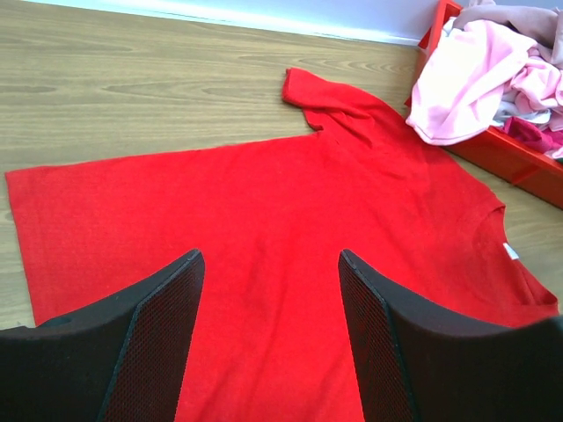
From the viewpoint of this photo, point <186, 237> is 0.370 m away.
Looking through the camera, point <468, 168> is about 0.554 m away.
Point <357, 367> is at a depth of 0.117 m.
